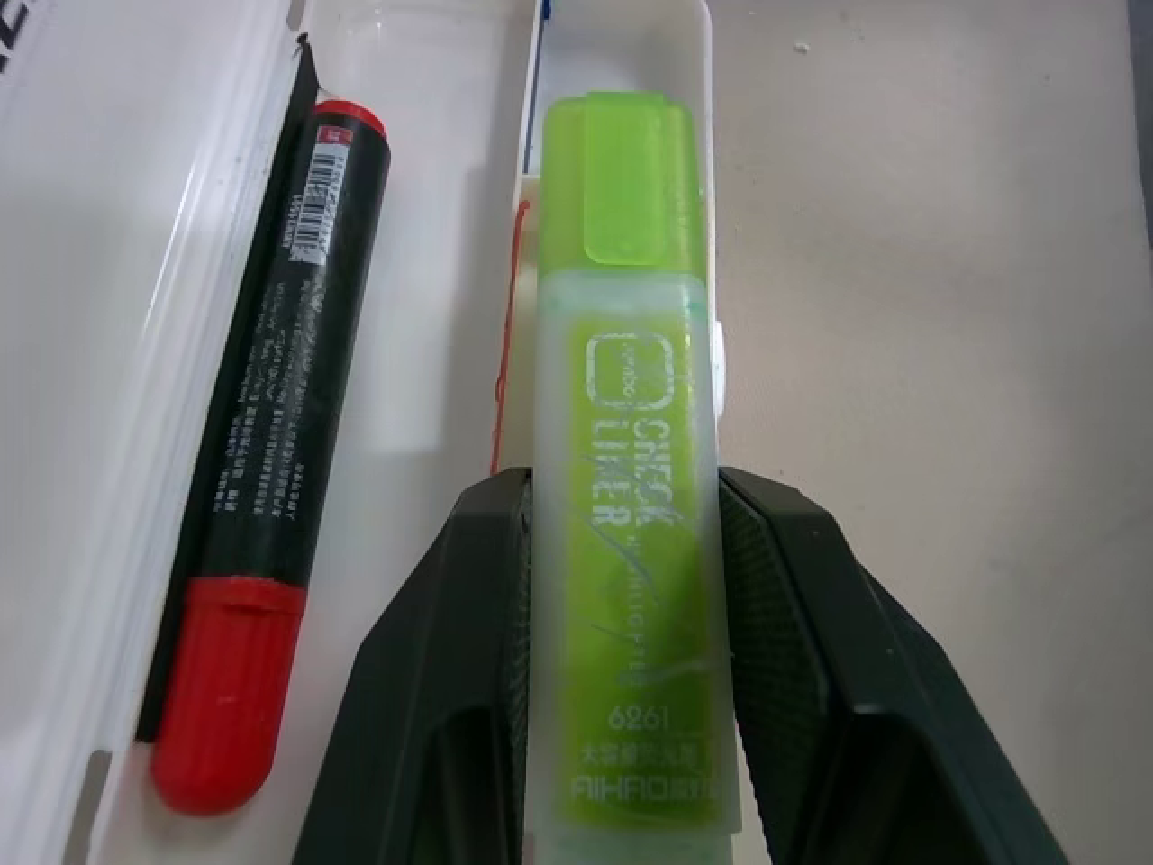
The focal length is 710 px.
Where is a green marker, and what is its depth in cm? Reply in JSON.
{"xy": [631, 739], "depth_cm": 7.9}
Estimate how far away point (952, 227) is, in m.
0.150
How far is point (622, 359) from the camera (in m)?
0.093
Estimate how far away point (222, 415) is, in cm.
12.0
